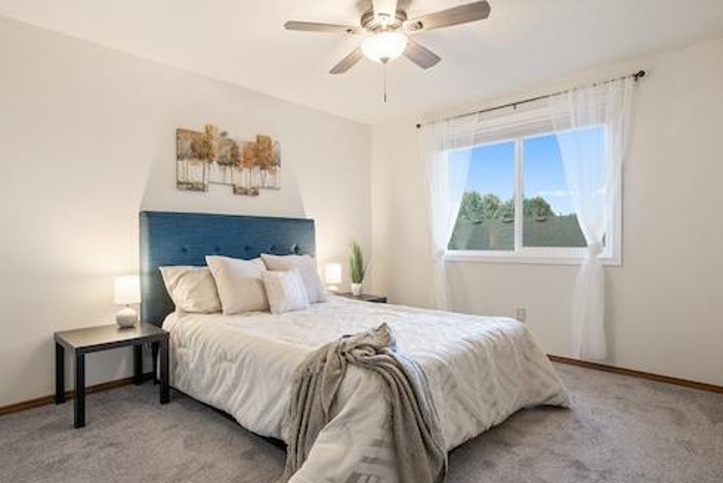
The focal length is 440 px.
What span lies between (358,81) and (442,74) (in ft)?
2.41

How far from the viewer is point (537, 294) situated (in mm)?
4227

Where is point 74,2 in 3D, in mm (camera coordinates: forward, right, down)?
(2470, -1723, -1437)

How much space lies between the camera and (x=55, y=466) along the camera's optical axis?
212 cm

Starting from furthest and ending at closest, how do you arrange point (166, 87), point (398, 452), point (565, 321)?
point (565, 321), point (166, 87), point (398, 452)

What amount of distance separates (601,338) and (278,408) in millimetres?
2775

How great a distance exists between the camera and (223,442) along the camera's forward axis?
242 centimetres

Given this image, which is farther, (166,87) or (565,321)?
(565,321)

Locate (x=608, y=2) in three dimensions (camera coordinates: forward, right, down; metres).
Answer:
(2.70, 1.47, -1.44)

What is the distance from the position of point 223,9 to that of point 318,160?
7.35ft

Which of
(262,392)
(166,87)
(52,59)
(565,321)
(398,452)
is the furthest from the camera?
(565,321)

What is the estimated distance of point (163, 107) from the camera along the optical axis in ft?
11.3

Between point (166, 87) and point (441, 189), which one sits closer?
point (166, 87)

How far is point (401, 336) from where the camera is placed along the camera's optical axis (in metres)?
2.64

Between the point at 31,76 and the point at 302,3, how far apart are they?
187 centimetres

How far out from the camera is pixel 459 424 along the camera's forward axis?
2284 millimetres

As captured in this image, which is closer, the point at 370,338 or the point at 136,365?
the point at 370,338

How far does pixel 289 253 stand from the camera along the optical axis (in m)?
4.28

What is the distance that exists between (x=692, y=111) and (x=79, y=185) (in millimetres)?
4481

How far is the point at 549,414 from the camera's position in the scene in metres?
2.90

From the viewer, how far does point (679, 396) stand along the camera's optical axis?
3264 mm

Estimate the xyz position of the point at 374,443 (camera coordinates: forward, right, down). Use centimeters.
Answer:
(181, 5, 80)

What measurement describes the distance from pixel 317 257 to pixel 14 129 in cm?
287
